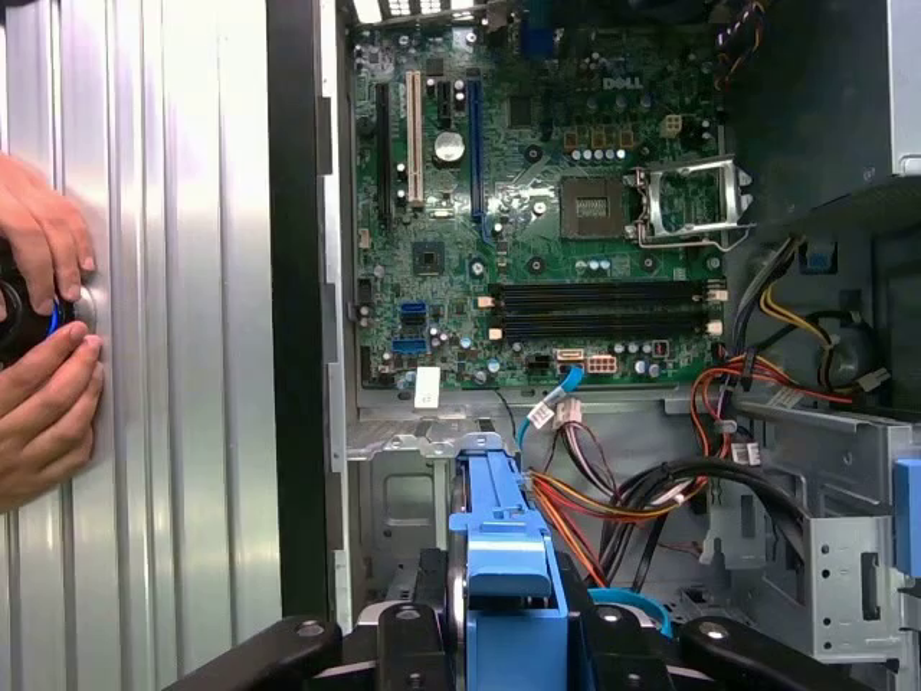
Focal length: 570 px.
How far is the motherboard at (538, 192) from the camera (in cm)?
37.6
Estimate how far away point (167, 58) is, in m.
0.400
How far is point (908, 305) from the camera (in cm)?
35.5
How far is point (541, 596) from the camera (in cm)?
11.9
